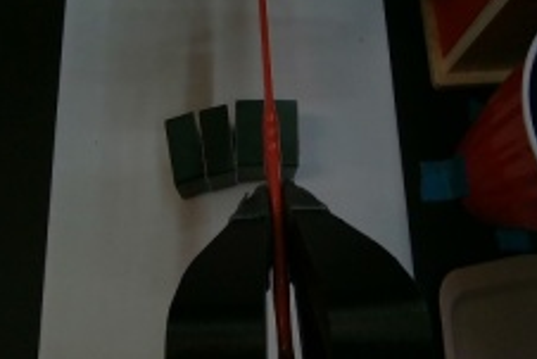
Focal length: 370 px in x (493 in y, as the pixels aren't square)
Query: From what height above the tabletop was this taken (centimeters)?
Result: 27.9 centimeters
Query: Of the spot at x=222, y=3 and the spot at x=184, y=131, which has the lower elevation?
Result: the spot at x=222, y=3
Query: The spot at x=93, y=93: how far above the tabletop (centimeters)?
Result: 0.0 centimeters
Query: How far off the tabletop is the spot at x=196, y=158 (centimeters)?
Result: 3.5 centimeters
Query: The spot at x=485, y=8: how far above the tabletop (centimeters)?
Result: 7.1 centimeters
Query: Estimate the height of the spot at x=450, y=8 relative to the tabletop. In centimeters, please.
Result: 3.4 centimeters
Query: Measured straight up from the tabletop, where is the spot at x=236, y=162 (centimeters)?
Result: 3.3 centimeters
